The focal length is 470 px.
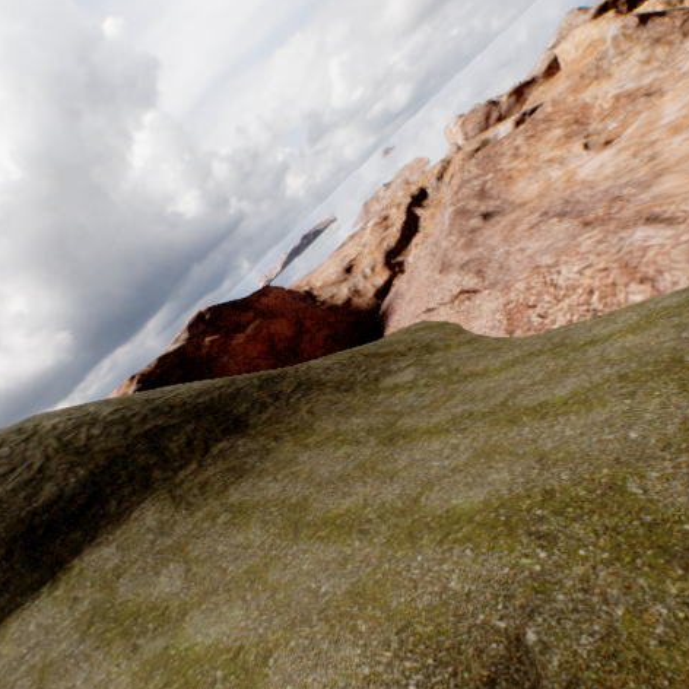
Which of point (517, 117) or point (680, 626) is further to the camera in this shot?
point (517, 117)

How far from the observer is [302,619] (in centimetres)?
541

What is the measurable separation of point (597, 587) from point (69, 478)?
13765 mm

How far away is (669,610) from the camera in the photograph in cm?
347

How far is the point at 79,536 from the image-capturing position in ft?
36.9

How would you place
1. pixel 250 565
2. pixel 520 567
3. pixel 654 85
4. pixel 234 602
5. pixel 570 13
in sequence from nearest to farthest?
1. pixel 520 567
2. pixel 234 602
3. pixel 250 565
4. pixel 654 85
5. pixel 570 13

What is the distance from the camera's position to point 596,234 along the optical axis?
1339cm

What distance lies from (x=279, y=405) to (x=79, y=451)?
6.38 m

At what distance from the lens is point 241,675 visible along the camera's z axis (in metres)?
5.05

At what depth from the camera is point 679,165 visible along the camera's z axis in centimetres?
1504

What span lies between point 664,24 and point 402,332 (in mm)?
27874

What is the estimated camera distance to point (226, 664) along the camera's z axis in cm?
541

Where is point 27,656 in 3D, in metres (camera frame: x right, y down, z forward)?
(-6.14, 6.02, 8.16)

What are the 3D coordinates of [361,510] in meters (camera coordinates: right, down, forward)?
(0.28, 2.89, 7.85)

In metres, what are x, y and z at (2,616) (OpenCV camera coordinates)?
(-7.79, 6.19, 9.66)

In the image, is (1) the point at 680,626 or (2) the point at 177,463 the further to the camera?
(2) the point at 177,463

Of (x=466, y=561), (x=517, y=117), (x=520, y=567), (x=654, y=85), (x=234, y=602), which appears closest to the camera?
(x=520, y=567)

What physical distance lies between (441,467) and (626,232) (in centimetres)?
867

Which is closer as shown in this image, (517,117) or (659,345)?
(659,345)

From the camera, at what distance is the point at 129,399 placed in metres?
18.0

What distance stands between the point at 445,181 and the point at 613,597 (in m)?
52.5

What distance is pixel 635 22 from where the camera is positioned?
3339 cm

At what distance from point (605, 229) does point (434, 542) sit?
36.3ft
